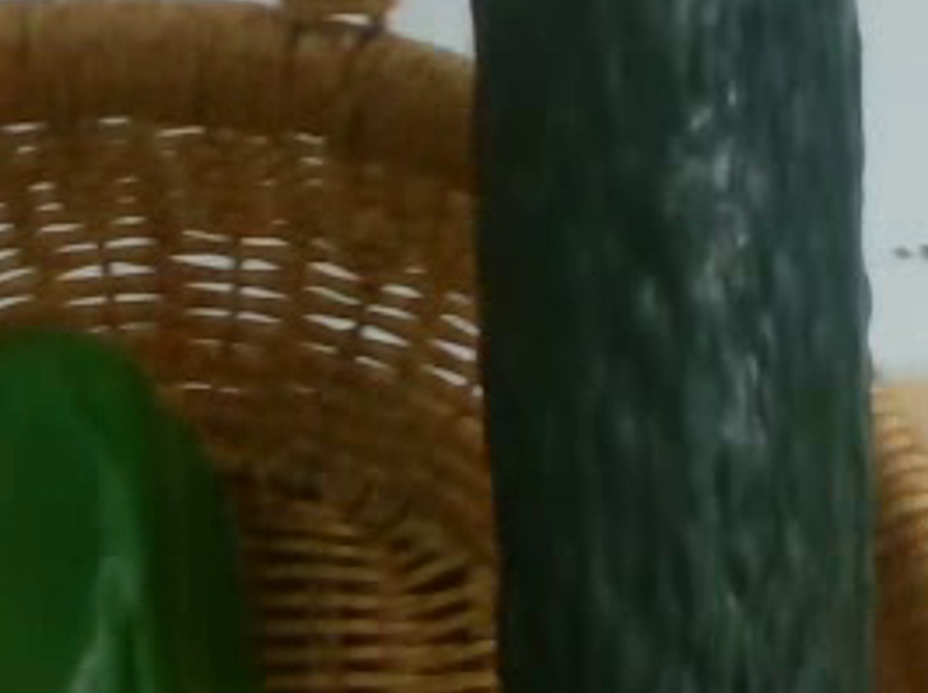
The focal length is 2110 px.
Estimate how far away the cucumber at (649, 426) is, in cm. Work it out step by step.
True span ≈ 2.7 cm
Edge pixels: (487, 429), (869, 423)
Span in pixels = sqrt((869 - 487)^2 + (429 - 423)^2) = 382 px
Depth = focal length * true span / span in pixels = 2110 * 2.7 / 382 = 14.9 cm
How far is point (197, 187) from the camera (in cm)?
33.1
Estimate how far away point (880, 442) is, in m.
0.261
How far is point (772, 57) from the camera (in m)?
0.145
